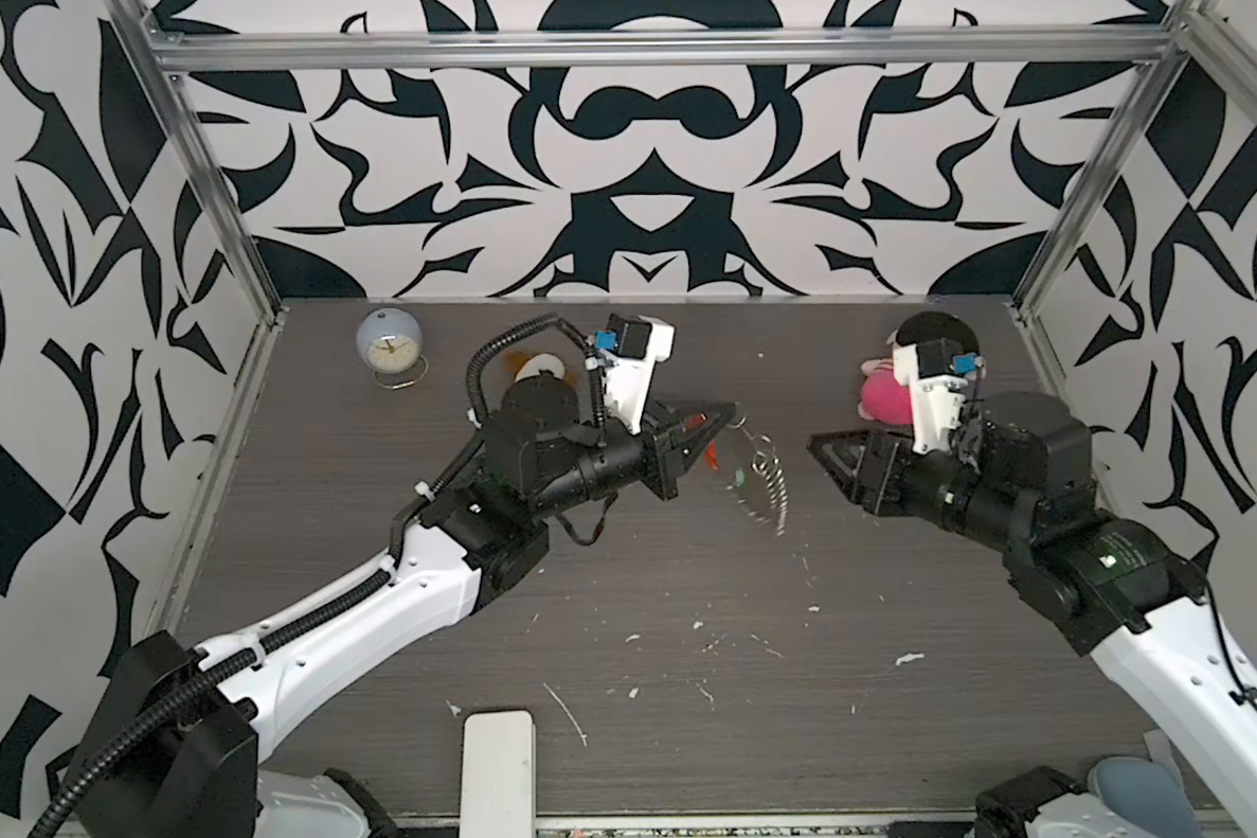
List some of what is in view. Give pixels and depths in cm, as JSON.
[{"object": "white rectangular box", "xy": [498, 747], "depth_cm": 78.1}]
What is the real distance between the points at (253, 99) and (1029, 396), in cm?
95.5
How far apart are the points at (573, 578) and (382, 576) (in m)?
0.460
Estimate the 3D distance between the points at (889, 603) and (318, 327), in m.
0.893
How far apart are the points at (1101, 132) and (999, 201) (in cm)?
14.9
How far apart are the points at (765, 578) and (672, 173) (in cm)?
56.3
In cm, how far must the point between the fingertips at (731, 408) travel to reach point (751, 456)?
4.8
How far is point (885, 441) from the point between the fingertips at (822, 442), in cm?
10.4
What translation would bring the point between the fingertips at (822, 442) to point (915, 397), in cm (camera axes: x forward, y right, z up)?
-7.9, 5.6, 4.2
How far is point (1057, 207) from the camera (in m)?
1.166
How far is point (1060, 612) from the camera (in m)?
0.510
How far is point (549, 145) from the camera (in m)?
1.082
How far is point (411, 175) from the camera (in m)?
1.123
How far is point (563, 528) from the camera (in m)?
0.680
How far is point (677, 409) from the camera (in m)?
0.665
